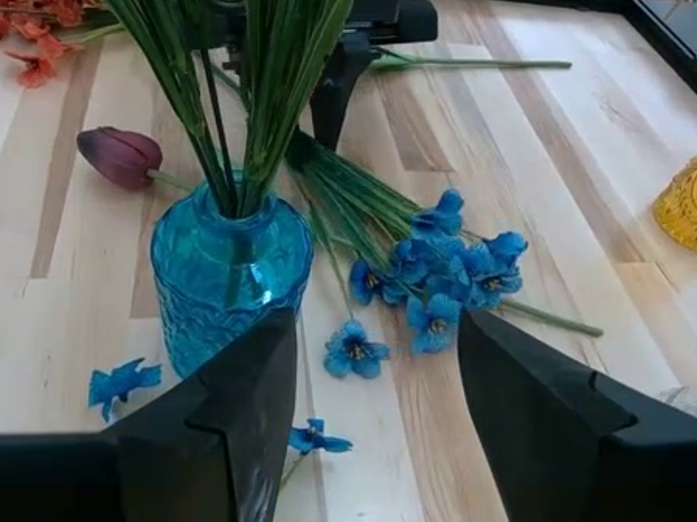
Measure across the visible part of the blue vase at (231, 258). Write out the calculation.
True size ≈ 6.7 cm
Edges: (160, 300), (301, 217)
Size in the image = √((301 - 160)² + (300 - 217)²) = 164 px
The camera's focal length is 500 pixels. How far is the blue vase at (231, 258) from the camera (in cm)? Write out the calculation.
Depth = focal length · true size / size in the image = 500 · 6.7 / 164 = 20.4 cm
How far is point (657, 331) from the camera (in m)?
0.322
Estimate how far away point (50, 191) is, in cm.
30.6
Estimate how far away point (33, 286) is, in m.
0.265
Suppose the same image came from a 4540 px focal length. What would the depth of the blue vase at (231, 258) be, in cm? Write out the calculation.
Depth = focal length · true size / size in the image = 4540 · 6.7 / 164 = 185.5 cm
